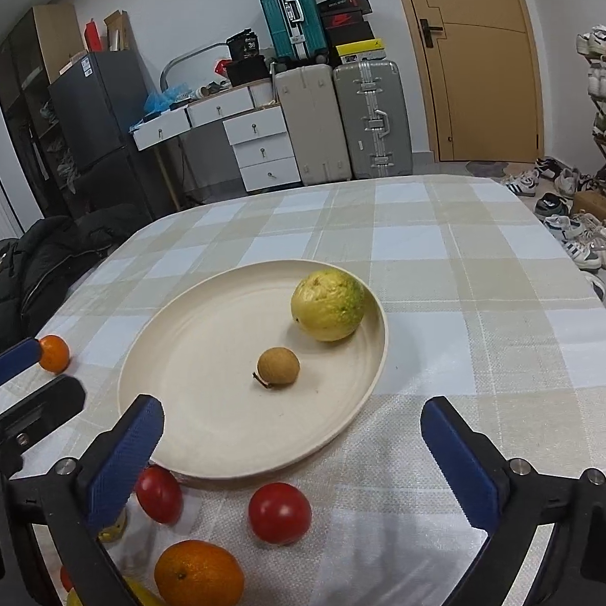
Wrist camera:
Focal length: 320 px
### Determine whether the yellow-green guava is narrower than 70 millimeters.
Yes.

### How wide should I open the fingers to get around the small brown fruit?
I'd put it at 27 millimeters.

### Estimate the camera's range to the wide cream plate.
Its depth is about 197 millimeters.

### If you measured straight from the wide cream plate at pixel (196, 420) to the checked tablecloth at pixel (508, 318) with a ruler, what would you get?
Estimated: 238 millimeters.

